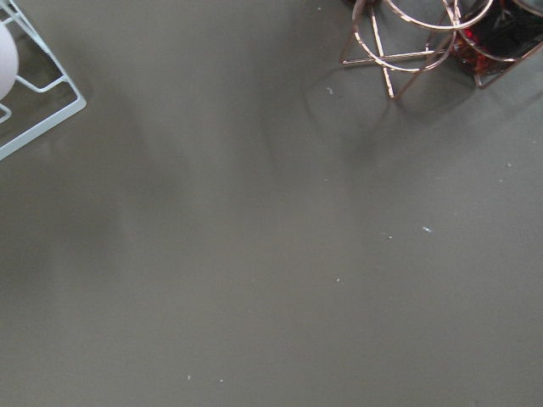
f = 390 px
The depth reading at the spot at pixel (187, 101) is 0.37 m.
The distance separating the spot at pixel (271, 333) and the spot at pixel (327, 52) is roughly 0.27 m.
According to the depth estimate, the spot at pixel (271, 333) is 0.34 m from the camera.
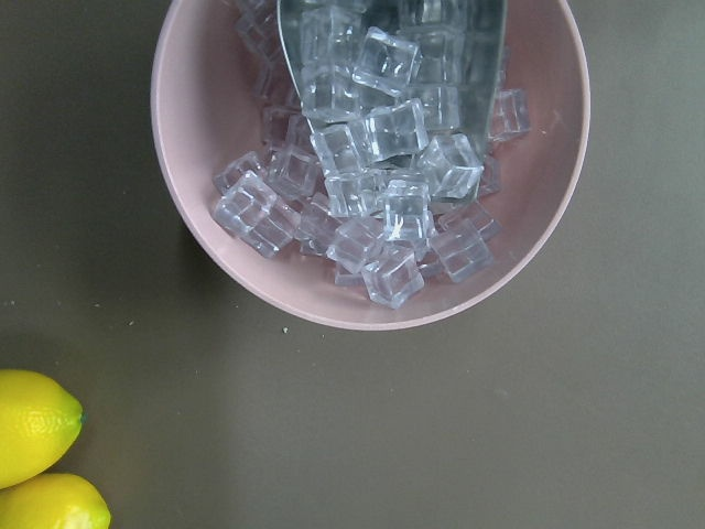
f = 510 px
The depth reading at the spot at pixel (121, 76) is 0.31 m.
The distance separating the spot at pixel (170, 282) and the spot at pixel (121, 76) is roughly 0.13 m.
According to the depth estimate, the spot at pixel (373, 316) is 0.26 m from the camera.
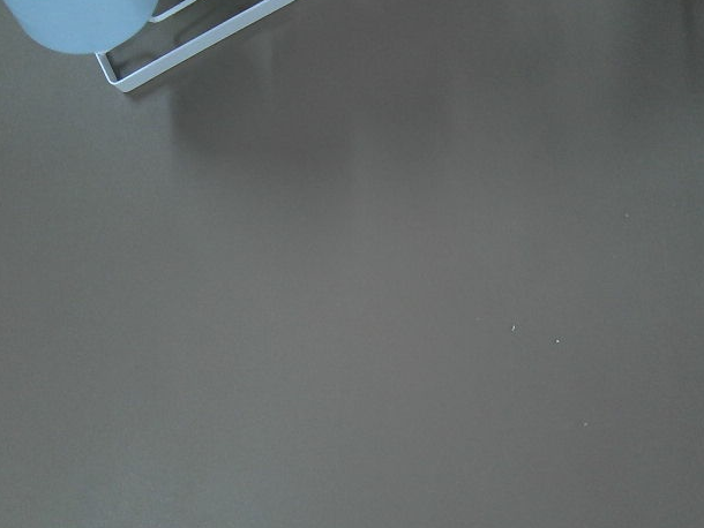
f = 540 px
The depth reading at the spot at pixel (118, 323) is 0.35 m.
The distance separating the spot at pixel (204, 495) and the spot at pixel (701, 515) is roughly 0.30 m.
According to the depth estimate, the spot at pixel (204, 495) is 0.34 m from the camera.
